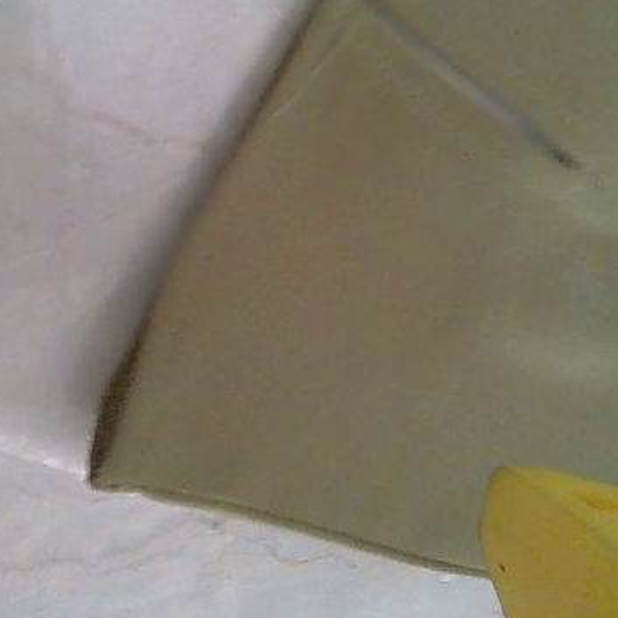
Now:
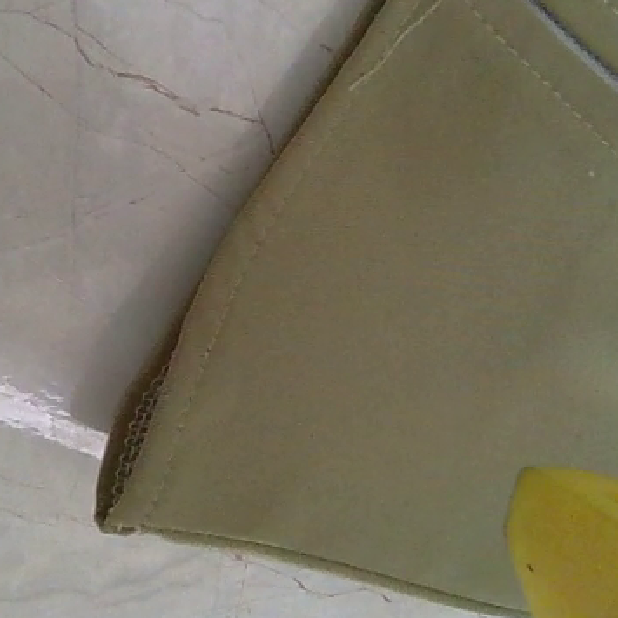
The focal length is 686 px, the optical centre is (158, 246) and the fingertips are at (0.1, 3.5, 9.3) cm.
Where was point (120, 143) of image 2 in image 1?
[96, 169]
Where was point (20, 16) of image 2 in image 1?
[10, 75]
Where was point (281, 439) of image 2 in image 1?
[242, 412]
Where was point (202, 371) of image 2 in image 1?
[170, 352]
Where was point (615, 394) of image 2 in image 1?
[525, 363]
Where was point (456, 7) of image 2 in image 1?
[355, 51]
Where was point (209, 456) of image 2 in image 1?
[182, 430]
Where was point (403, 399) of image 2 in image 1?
[342, 373]
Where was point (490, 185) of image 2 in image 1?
[397, 192]
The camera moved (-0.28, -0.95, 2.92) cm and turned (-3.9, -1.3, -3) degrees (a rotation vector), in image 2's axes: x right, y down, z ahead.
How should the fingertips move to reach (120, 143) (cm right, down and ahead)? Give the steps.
Match in image 1: (96, 169)
Lens distortion: small
With the camera's turn undone = (96, 169) rotated by (3.9, 1.3, 3) degrees = (116, 119)
Parallax in y = 119 − 143 = -24 px
Pixels from centre = 119 − 246 = -127 px
Depth = (focal length × move down − pixels from centre × move ahead) / parallax = (686 × (-0.95) − (-127) × 2.92) / (-24) = (-651.7 − (-370.84)) / (-24) = -280.86 / (-24) = 11.7 cm
Right of the camera = (x − centre x) × depth / focal length = (120 − 158) × 11.7 / 686 = -0.6 cm
Down from the camera = (y − centre y) × depth / focal length = (143 − 246) × 11.7 / 686 = -1.8 cm
From the fingertips = (right, down, depth) − fingertips = (-0.6, -1.8, 11.7) − (0.1, 3.5, 9.3) = (-0.7, -5.3, 2.4) cm
Would the fingertips close on that exact spot? no
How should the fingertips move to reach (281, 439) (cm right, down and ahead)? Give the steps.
Match in image 1: (242, 412)
Lens distortion: small
With the camera's turn undone = (242, 412) rotated by (3.9, 1.3, 3) degrees = (249, 368)
Parallax in y = 368 − 439 = -71 px
Pixels from centre = 368 − 246 = 122 px
Depth = (focal length × move down − pixels from centre × move ahead) / parallax = (686 × (-0.95) − 122 × 2.92) / (-71) = (-651.7 − 356.24) / (-71) = -1007.94 / (-71) = 14.2 cm
Right of the camera = (x − centre x) × depth / focal length = (281 − 158) × 14.2 / 686 = 2.5 cm
Down from the camera = (y − centre y) × depth / focal length = (439 − 246) × 14.2 / 686 = 4.0 cm
From the fingertips = (right, down, depth) − fingertips = (2.5, 4.0, 14.2) − (0.1, 3.5, 9.3) = (2.4, 0.5, 4.9) cm
Would the fingertips close on that exact spot? no
